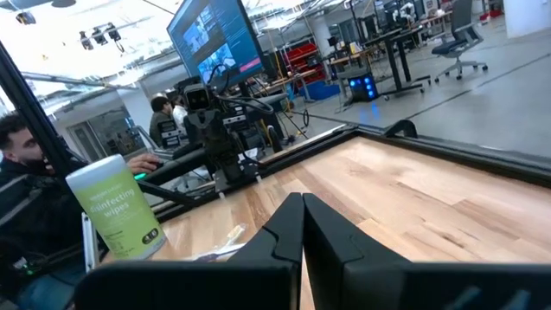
distance from camera to the spot at (238,150) = 2.5 ft
distance from camera to the white lid located at (93,173) = 1.7 ft
distance from camera to the spot at (490,152) = 1.4 ft
distance from camera to the spot at (525,122) = 7.9 ft
distance from camera to the spot at (74,102) = 14.7 ft
